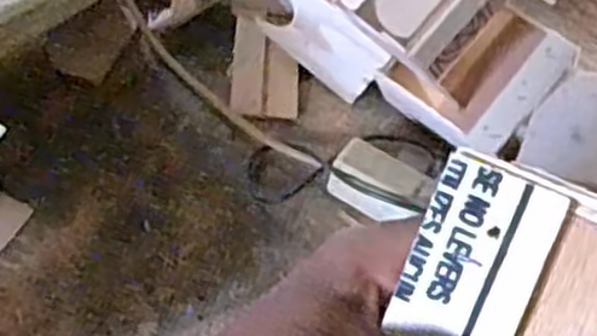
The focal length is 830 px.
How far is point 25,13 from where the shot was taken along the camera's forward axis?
0.770 meters

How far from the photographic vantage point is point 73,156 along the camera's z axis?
0.842 metres

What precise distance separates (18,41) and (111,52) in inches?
5.95

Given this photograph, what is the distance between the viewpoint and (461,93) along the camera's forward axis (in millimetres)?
814

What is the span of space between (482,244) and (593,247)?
28mm

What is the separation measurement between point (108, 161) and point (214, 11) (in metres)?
0.214

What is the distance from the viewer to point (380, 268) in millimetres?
233

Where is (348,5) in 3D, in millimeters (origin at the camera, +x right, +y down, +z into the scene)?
(49, -159, 803)

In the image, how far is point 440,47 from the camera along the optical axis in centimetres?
70.2

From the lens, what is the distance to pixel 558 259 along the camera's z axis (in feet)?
0.716

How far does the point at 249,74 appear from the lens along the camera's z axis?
2.966 ft

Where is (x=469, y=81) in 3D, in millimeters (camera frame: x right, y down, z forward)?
(169, -86, 820)

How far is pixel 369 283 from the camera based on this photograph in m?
0.231

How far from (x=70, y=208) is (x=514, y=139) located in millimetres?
428

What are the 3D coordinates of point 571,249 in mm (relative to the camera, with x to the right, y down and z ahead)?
(70, 21, 217)

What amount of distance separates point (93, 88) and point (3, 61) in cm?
12.5

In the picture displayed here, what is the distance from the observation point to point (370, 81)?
876 millimetres
